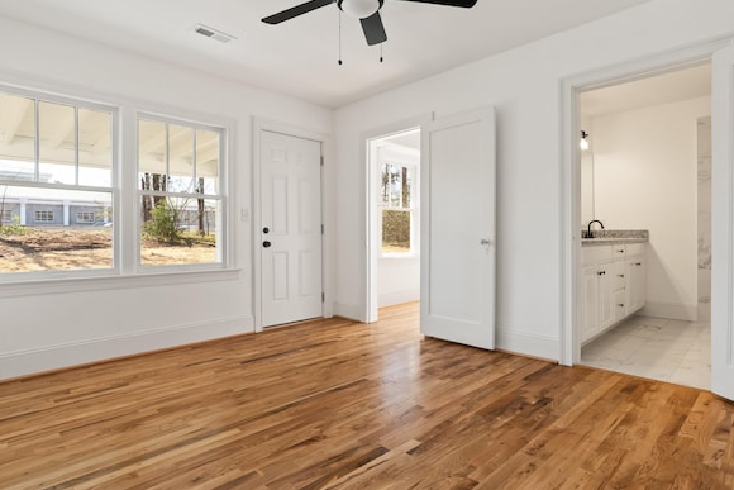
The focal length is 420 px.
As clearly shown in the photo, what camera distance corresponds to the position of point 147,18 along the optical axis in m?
2.97

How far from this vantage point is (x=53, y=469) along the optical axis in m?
1.85

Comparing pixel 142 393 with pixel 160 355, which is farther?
pixel 160 355

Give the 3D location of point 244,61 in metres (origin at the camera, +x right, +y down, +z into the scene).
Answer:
(-1.11, -1.67, 3.74)

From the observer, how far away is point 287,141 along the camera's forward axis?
4.78 m

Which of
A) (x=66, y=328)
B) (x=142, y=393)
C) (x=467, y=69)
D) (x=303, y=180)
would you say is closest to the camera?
(x=142, y=393)

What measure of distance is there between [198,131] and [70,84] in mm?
1109

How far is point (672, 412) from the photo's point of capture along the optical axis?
2447mm

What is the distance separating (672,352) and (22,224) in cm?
542

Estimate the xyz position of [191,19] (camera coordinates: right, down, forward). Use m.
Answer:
(-1.29, -1.65, 3.01)

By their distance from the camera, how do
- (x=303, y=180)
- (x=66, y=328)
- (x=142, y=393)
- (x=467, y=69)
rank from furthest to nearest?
(x=303, y=180) > (x=467, y=69) > (x=66, y=328) > (x=142, y=393)

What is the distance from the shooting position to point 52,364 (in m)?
3.16

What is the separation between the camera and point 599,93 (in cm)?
470

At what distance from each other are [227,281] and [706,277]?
537 centimetres

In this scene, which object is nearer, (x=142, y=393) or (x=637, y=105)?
(x=142, y=393)

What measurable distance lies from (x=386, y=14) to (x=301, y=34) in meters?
0.71

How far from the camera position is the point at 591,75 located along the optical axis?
3154 mm

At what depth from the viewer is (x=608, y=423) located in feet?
7.56

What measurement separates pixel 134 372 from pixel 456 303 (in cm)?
275

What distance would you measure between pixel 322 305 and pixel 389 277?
129 centimetres

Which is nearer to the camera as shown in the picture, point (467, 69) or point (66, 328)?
point (66, 328)

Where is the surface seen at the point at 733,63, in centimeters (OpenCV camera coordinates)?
(215, -107, 249)

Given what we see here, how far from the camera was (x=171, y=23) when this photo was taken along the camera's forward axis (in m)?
3.05
